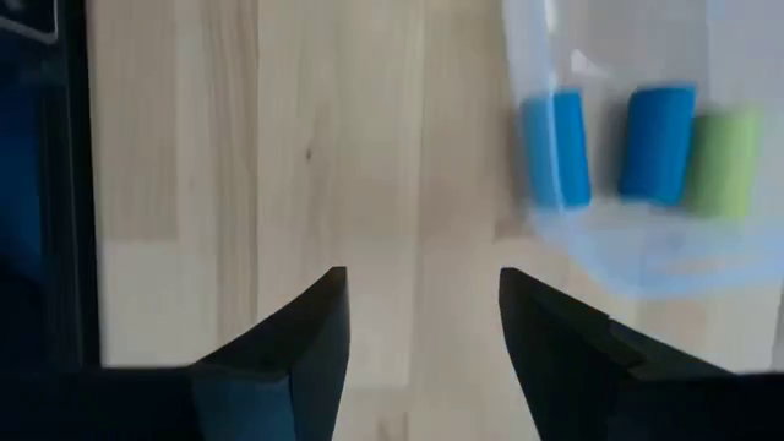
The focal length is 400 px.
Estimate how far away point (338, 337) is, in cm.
8.2
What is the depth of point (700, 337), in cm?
25.4
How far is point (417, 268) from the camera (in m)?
0.242
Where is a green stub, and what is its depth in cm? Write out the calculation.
Location: (723, 164)
Endpoints: (714, 217), (729, 109)
Size in pixels = √((729 − 714)² + (217 − 109)²) = 109 px
Real size ≈ 5.8 cm
Distance from the camera = focal length × real size ÷ size in pixels = 400 × 5.8 ÷ 109 = 21.3 cm
